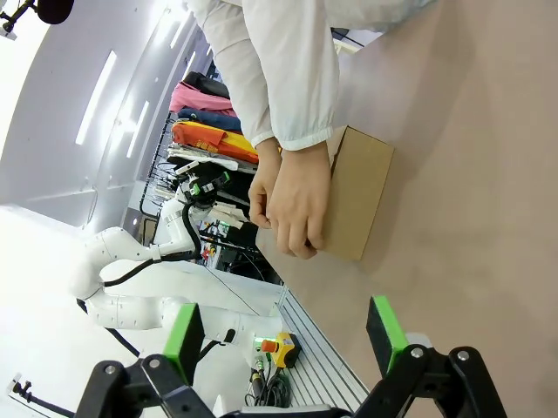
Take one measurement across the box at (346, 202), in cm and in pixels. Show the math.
Physical size ~ 18.1 cm
Edges: (333, 254), (364, 133)
Size in the image = sqrt((364 - 333)**2 + (254 - 133)**2) = 125 px
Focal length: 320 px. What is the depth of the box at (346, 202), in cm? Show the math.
Distance = focal length * physical size / size in the image = 320 * 18.1 / 125 = 46.3 cm
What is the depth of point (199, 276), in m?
2.020
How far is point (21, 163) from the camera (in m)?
1.900
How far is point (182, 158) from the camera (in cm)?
205.1
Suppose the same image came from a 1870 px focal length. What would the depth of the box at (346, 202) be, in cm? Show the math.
Distance = focal length * physical size / size in the image = 1870 * 18.1 / 125 = 270.8 cm
